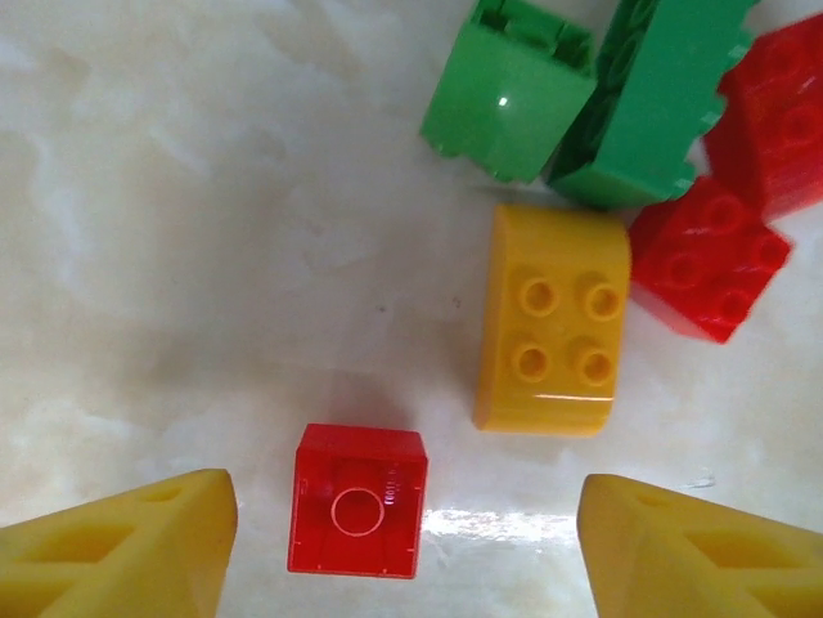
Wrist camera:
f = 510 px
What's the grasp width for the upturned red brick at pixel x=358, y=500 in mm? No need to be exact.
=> 32 mm
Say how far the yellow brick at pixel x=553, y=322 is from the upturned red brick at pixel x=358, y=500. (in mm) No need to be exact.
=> 64 mm
